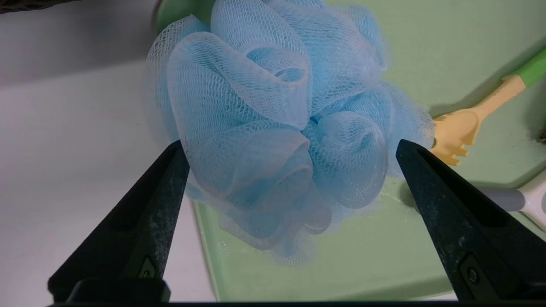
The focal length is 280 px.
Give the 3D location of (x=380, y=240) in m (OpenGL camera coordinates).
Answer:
(0.090, -0.071, -0.229)

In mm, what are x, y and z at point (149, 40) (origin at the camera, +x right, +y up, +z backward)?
(-91, 84, -201)

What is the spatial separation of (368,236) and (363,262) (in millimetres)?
23

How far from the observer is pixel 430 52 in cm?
21.2

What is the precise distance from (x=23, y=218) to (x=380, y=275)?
0.956ft

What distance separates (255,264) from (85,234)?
137mm

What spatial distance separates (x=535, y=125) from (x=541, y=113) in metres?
0.010

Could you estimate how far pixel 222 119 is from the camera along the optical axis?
11.5 cm

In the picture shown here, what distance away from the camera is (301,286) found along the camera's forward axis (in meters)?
0.230

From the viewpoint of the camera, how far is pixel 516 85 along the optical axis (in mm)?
203

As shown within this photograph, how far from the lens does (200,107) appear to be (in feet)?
0.373

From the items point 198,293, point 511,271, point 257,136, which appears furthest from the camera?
point 198,293

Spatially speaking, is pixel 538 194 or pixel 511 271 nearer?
pixel 511 271

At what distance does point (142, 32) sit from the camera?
200 millimetres

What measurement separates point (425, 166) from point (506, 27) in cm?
19.8

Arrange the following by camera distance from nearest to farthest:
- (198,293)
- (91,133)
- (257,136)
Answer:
(257,136) → (91,133) → (198,293)

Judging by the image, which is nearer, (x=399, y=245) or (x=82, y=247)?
(x=82, y=247)

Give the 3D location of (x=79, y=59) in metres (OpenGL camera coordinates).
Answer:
(-0.141, 0.070, -0.200)

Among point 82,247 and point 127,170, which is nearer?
point 82,247

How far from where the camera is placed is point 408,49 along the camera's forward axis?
211 millimetres

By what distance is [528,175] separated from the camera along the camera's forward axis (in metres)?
0.227

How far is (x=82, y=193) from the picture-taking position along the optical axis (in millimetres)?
212

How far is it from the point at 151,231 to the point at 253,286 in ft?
0.567
